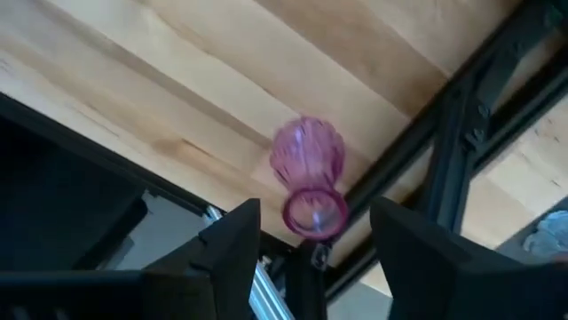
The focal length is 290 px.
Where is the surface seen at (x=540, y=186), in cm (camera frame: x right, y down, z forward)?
(24.9, 2.6, 28.4)

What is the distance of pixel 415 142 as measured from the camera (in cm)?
24.5

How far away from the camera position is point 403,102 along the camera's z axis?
0.814 feet

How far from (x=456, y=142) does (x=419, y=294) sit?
0.157 metres

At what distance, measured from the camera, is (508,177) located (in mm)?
280

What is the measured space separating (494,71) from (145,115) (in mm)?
283

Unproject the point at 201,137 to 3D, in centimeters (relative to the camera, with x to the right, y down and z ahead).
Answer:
(-8.1, -2.1, 26.5)

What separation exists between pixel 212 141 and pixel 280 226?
11.7 cm

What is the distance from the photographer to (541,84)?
0.222 m

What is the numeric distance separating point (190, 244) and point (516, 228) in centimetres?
36.5

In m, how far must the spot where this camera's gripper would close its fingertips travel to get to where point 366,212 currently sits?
0.186

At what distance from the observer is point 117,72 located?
9.40 inches

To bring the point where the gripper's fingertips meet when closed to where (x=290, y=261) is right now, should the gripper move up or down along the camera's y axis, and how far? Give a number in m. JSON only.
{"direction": "down", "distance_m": 0.089}

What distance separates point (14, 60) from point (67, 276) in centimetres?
29.8

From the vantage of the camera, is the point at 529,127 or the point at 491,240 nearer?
the point at 529,127

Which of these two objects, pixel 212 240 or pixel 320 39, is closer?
pixel 212 240

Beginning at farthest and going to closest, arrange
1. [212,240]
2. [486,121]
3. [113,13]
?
[113,13] → [486,121] → [212,240]

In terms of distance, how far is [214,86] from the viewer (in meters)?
0.244

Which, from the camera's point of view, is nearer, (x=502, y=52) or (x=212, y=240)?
(x=212, y=240)

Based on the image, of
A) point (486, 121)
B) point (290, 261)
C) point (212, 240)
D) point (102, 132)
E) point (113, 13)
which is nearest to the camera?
point (212, 240)

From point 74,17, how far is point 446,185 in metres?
0.298

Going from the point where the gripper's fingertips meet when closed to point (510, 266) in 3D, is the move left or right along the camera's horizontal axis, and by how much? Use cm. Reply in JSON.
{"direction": "right", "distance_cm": 3.4}

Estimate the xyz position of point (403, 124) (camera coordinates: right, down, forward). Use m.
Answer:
(0.101, -0.032, 0.256)

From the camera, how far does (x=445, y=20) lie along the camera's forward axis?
0.715 feet

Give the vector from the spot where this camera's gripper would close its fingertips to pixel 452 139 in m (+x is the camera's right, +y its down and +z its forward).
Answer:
(0.103, -0.033, 0.092)

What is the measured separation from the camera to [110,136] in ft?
0.872

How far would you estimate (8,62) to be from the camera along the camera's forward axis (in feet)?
0.775
